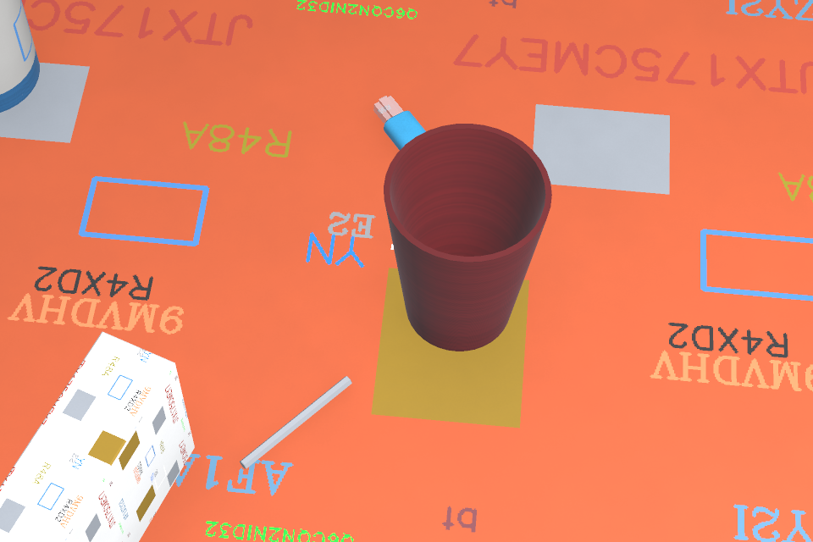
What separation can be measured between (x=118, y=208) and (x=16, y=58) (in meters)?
0.104

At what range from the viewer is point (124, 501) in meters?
0.722

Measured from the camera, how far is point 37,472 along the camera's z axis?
26.97 inches

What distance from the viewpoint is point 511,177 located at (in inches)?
30.72

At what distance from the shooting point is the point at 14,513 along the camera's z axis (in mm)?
675

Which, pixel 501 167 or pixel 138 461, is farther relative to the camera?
pixel 501 167

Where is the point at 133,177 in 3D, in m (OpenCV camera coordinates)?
(-0.152, -0.052, 0.878)

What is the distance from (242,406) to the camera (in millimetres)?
804

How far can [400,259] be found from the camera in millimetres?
764

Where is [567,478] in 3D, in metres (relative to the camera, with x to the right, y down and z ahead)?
(0.080, 0.103, 0.786)

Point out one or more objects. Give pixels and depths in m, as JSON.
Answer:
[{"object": "plug", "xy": [397, 122], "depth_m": 0.886}]

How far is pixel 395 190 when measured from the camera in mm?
762

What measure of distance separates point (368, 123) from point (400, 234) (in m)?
0.180

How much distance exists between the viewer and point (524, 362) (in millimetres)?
820

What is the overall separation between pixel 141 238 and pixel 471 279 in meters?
0.210

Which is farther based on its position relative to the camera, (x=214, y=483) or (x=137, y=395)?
(x=214, y=483)

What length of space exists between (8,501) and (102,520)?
0.045 meters

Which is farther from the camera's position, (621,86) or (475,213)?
(621,86)
